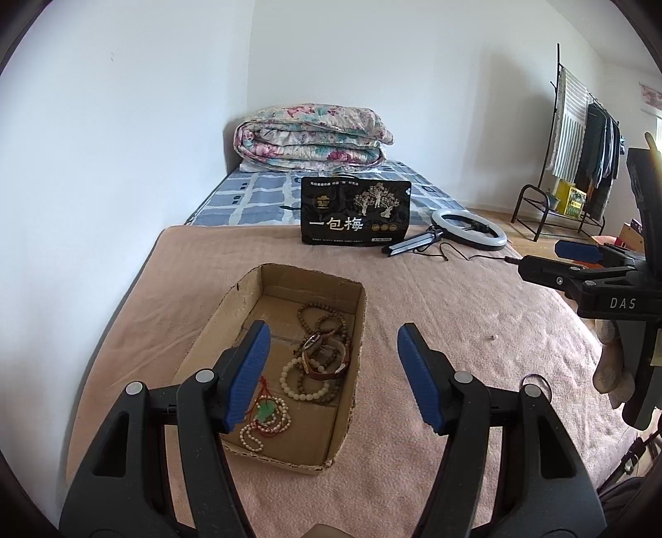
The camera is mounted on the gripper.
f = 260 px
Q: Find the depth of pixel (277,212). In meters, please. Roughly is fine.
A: 0.71
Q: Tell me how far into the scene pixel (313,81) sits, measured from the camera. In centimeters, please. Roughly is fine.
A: 130
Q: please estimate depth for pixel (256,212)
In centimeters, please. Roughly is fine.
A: 70
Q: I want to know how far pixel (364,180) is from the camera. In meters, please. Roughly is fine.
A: 0.50
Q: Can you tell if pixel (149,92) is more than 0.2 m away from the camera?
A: Yep.
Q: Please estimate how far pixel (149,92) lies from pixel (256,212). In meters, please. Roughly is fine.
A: 0.46
